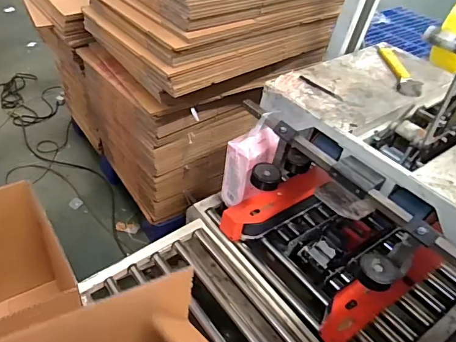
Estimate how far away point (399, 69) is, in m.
1.109
